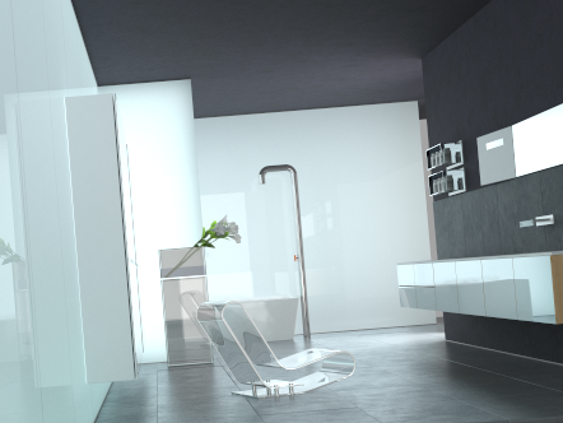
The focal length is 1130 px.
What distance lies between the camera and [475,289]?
11.1 m

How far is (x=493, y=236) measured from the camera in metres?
12.9

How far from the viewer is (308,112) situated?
63.3ft

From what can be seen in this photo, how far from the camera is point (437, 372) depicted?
11127 millimetres

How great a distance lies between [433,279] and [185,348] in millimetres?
3415

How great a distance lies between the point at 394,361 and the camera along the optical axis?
1274 cm

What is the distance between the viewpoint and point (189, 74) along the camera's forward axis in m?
15.0

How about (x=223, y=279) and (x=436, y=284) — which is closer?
(x=436, y=284)

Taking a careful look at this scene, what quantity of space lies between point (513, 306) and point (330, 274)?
9289mm

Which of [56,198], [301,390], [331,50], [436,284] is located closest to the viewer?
[56,198]

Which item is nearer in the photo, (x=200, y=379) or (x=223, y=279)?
(x=200, y=379)

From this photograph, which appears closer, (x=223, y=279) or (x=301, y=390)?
(x=301, y=390)

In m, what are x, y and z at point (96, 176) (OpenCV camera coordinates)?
(-1.42, -0.27, 8.61)

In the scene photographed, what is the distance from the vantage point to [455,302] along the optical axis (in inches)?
467

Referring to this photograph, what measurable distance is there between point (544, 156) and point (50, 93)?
17.9ft

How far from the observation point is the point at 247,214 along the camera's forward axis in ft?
62.6

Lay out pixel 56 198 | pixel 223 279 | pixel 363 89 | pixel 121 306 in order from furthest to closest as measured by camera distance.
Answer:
1. pixel 223 279
2. pixel 363 89
3. pixel 121 306
4. pixel 56 198

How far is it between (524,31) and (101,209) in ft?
16.5

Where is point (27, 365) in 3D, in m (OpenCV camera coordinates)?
(-1.12, 0.68, 4.90)

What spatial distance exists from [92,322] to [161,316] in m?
6.51

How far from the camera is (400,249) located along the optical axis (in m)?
19.3

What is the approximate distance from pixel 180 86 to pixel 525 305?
22.9 ft

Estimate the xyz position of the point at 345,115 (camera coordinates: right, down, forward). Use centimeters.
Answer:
(106, -161, 1936)
